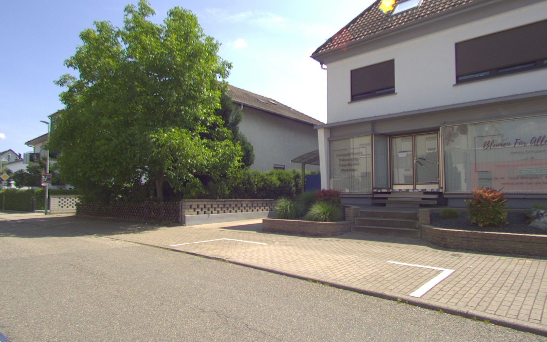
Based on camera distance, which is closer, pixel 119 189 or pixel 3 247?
pixel 3 247

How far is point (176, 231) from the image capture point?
38.4ft

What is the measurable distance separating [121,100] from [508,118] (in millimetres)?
14158

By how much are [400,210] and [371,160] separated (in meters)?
3.35

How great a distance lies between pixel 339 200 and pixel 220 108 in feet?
23.3

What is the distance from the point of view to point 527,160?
33.7 ft

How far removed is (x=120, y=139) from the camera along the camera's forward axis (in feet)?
42.5

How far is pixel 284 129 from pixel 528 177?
15.5 metres

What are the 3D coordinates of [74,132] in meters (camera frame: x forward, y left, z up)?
(15.68, 9.27, 1.75)

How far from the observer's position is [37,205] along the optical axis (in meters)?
26.8

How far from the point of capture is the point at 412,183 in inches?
511

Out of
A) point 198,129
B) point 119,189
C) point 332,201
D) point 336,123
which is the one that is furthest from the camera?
point 119,189

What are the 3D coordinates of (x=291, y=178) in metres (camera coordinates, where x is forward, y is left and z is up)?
(19.29, -1.02, -0.42)

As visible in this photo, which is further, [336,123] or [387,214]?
[336,123]

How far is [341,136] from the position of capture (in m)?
14.1

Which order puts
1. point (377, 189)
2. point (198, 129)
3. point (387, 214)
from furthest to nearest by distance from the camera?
point (198, 129) > point (377, 189) > point (387, 214)

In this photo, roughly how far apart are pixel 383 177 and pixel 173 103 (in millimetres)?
9076

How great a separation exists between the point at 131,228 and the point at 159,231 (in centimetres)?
221

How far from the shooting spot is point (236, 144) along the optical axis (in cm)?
1800

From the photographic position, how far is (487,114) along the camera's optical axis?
36.1 feet

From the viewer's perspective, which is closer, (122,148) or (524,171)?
(524,171)

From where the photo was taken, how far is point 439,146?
1241 cm

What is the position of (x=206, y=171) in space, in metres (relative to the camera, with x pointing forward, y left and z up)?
(15.42, 3.05, -0.01)
